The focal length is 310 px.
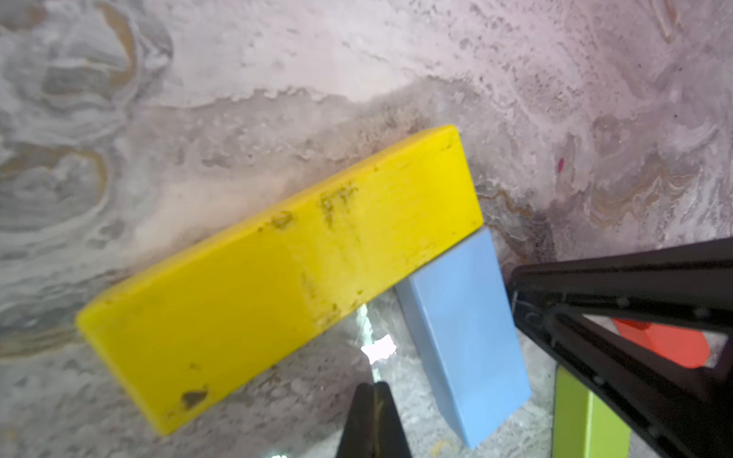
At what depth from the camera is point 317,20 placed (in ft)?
0.26

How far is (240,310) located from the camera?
67 mm

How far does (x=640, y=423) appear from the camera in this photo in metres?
0.09

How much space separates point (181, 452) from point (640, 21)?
21.1cm

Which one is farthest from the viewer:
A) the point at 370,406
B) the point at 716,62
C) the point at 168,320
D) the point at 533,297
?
the point at 716,62

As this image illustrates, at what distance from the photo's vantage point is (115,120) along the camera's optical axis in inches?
2.59

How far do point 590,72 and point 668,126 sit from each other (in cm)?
6.1

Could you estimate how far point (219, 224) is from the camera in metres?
0.08

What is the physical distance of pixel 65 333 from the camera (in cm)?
6.8

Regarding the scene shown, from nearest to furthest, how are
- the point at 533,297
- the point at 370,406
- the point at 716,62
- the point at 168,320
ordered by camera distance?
the point at 168,320
the point at 370,406
the point at 533,297
the point at 716,62

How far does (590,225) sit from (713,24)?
11.7 centimetres

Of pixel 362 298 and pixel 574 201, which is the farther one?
pixel 574 201

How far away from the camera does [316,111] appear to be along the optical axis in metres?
0.08

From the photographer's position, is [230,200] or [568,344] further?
[568,344]

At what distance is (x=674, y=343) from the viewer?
0.14 meters

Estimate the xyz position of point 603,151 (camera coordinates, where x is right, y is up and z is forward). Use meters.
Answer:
(0.098, 0.030, 0.127)

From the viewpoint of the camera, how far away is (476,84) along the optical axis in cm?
9.8

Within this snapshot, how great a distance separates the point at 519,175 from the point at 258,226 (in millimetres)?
91

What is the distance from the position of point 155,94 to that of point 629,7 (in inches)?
6.65

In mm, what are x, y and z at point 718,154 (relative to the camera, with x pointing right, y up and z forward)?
(188, 38, 162)

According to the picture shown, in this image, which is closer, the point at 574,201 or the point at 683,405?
the point at 683,405

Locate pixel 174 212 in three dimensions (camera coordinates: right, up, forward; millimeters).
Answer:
(-44, 4, 73)

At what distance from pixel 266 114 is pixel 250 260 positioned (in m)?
0.03
